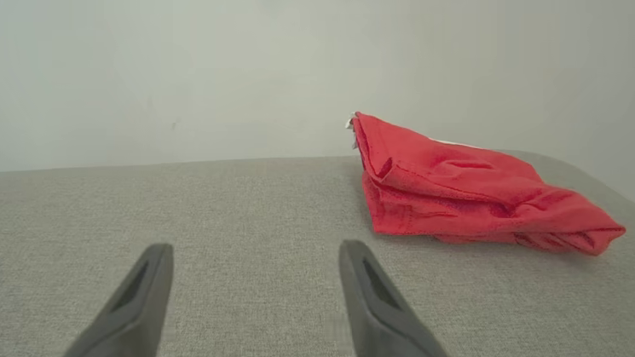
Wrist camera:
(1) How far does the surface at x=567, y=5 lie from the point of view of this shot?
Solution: I'd say 59.8 centimetres.
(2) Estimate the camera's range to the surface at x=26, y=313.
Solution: I'd say 22.1 centimetres.
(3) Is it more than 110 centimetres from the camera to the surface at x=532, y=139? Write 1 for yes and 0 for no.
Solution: 0
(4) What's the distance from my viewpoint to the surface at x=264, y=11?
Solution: 56.7 centimetres, roughly.
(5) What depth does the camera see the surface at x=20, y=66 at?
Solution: About 55.4 centimetres.
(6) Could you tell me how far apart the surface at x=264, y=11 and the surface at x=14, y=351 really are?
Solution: The distance is about 48.8 centimetres.
